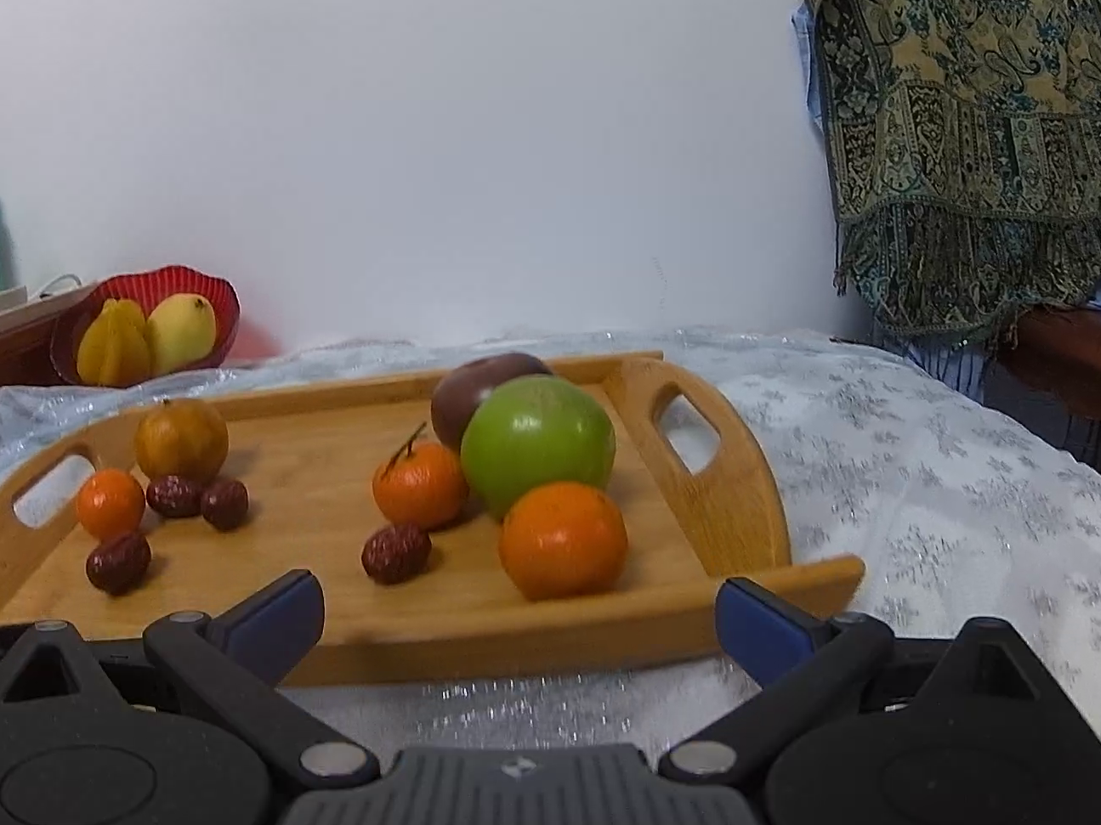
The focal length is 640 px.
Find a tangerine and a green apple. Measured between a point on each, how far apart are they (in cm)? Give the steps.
Tangerine: pixel (564, 536), depth ≈ 19.2 cm
Green apple: pixel (540, 429), depth ≈ 22.5 cm
Difference across the image ≈ 3.3 cm
Depth difference = 22.5 - 19.2 = 3.3 cm
Straight-line distance = sqrt(difference across the image^2 + depth difference^2) = sqrt(3.3^2 + 3.3^2) = 4.7 cm
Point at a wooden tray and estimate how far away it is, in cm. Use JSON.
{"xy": [309, 448], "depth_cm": 34.5}
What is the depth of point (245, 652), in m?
0.095
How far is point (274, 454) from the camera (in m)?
0.339
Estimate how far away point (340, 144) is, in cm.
65.9
